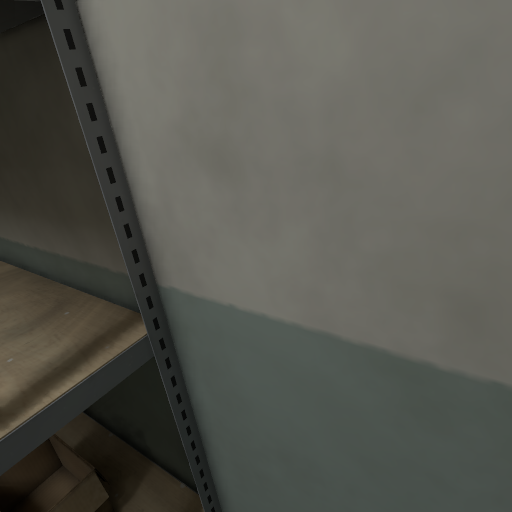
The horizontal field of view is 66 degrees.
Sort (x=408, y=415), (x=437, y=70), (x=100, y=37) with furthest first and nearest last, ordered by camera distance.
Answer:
(x=100, y=37)
(x=408, y=415)
(x=437, y=70)

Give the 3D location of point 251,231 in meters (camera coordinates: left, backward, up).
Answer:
(0.005, -0.420, 0.026)

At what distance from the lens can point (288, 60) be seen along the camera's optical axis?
1.031 feet

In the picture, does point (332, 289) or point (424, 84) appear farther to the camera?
point (332, 289)

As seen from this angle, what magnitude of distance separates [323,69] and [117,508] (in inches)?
36.71

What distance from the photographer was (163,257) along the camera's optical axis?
1.777ft

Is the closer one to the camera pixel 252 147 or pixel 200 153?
pixel 252 147

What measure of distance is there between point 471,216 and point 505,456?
9.06 inches

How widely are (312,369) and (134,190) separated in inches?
12.59

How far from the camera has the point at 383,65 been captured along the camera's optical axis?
0.901 ft

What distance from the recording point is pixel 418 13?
250 mm

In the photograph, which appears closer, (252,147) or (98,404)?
(252,147)

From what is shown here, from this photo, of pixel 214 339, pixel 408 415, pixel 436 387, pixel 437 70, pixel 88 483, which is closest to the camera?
pixel 437 70

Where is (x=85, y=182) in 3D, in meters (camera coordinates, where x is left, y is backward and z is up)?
(0.253, -0.580, 0.109)

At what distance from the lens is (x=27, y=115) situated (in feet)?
1.96

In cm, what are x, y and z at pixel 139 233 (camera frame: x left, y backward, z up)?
(16.1, -54.1, 3.1)

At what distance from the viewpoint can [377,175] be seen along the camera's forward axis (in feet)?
1.02

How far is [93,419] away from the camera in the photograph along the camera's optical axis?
1076 mm

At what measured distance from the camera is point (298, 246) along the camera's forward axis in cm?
39.0

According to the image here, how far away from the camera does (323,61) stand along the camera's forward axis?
29.8 cm

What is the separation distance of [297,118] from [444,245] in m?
0.16

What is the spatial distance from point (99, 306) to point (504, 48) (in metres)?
0.65

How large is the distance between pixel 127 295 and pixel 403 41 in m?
0.54
